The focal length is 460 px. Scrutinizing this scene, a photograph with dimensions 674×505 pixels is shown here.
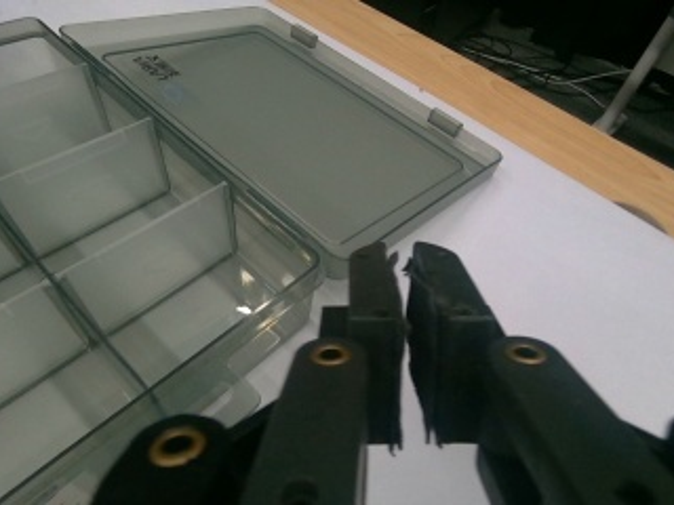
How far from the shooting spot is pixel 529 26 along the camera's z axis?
180.3 cm

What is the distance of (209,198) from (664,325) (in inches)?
8.07

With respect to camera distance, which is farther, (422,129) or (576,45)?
(576,45)

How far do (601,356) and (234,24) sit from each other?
12.06 inches

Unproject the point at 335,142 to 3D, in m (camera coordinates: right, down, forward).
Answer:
(0.000, -0.061, 0.252)

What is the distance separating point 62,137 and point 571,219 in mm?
255

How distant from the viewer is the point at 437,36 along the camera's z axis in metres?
1.416

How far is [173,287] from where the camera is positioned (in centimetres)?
18.4

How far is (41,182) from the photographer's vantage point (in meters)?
0.169

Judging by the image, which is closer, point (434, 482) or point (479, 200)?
point (434, 482)

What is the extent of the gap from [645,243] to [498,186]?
8.1 centimetres

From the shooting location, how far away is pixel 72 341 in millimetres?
157

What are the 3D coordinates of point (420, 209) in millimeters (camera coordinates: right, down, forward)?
(42, -22, 227)

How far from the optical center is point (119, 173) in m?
0.192

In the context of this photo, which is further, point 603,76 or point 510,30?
point 510,30

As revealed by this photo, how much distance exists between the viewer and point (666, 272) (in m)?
0.220

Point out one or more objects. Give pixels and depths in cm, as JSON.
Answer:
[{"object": "lid", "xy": [272, 116], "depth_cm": 26.1}]

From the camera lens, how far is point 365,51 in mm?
358
